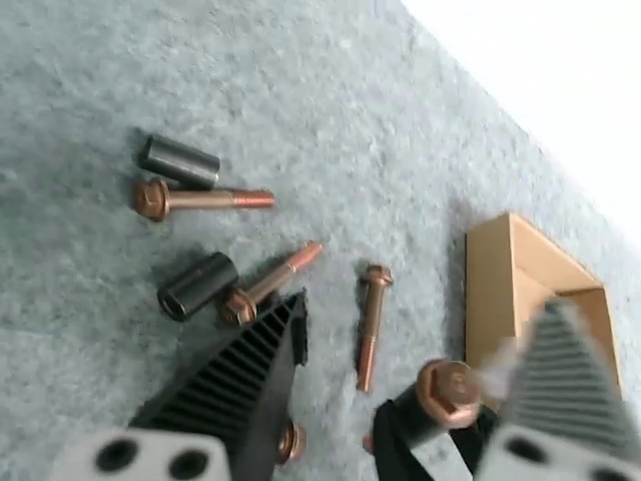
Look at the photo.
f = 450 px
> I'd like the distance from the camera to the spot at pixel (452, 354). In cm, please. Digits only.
30.4
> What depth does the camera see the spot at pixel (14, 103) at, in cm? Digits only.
18.2
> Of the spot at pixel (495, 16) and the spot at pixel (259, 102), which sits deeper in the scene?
spot at pixel (495, 16)
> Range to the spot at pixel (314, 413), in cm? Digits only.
22.5
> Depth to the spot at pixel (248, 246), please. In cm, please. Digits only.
23.1
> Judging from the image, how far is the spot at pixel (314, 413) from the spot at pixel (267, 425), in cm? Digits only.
13.9
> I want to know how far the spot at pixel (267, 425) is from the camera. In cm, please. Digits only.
9.5
